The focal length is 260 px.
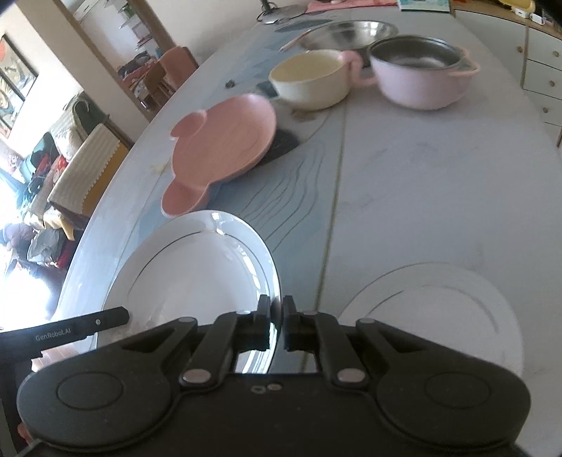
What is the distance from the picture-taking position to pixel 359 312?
0.188m

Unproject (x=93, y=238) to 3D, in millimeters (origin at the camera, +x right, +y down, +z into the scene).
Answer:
(-344, -1, 407)

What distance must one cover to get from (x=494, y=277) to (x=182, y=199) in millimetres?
343

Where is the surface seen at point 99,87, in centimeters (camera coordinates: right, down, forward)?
(-148.3, -127.8, 154.0)

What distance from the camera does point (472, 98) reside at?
0.248 m

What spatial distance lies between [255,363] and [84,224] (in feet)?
6.759

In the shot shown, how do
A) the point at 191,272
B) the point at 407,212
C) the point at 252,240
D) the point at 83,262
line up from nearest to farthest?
the point at 252,240 → the point at 191,272 → the point at 407,212 → the point at 83,262

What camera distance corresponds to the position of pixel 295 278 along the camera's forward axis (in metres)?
0.229

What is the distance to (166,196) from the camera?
1.015ft

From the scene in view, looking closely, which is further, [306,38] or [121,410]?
[306,38]

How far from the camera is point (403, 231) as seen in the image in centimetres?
21.1

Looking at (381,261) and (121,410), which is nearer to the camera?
(121,410)

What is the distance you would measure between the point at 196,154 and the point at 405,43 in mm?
355

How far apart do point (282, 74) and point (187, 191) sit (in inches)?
8.92

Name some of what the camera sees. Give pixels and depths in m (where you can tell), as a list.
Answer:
- steel bowl (347, 33): 0.380 m
- cream bowl (312, 77)
- pink pot (421, 73): 0.207 m
- pink mouse-shaped divided plate (224, 140): 0.373 m

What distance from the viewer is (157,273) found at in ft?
0.645

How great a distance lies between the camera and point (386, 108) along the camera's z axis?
0.961 feet

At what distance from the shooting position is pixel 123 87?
5.830 feet
